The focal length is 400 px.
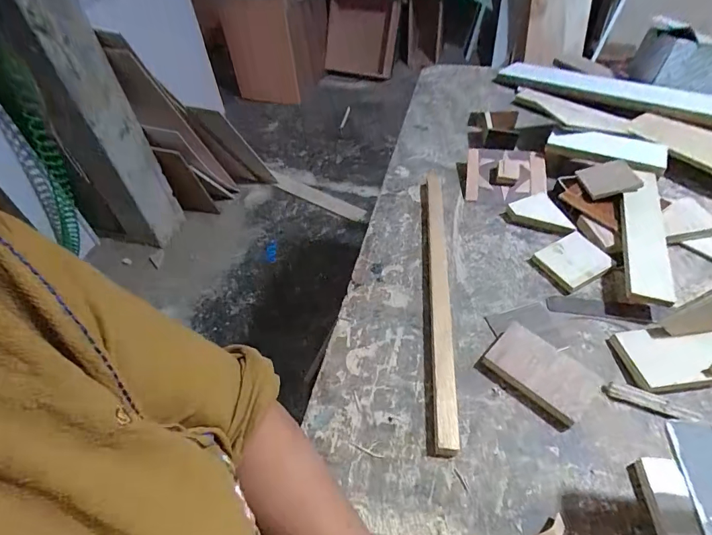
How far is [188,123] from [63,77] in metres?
0.42

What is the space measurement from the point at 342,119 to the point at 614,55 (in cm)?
139.7

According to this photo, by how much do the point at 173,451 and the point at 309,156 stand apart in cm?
208.2

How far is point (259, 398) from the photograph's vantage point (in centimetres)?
32.7

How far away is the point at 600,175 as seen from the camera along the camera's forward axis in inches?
22.99

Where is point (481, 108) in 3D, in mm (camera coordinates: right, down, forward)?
(243, -309, 779)

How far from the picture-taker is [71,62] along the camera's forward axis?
127.0cm

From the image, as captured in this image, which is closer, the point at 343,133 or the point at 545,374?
the point at 545,374

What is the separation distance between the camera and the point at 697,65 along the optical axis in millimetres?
722

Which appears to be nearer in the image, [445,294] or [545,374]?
[545,374]

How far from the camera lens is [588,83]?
0.83 metres

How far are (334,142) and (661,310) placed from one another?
6.169ft

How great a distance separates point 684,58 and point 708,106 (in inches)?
3.85

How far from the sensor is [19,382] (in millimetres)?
156

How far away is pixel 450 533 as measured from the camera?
0.35 metres

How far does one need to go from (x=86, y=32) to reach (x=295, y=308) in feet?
3.71

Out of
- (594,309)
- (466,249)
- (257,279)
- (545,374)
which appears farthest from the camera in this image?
(257,279)

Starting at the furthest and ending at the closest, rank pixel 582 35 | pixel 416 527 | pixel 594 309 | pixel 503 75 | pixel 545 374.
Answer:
1. pixel 582 35
2. pixel 503 75
3. pixel 594 309
4. pixel 545 374
5. pixel 416 527

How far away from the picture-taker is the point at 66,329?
174mm

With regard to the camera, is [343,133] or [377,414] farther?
[343,133]

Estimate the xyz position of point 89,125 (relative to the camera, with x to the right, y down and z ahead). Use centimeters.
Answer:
(-92.6, -49.4, 139.4)

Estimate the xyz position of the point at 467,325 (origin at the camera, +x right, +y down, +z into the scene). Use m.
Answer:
(0.135, 0.071, 0.489)

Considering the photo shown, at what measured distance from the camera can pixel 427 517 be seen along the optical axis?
1.182 ft
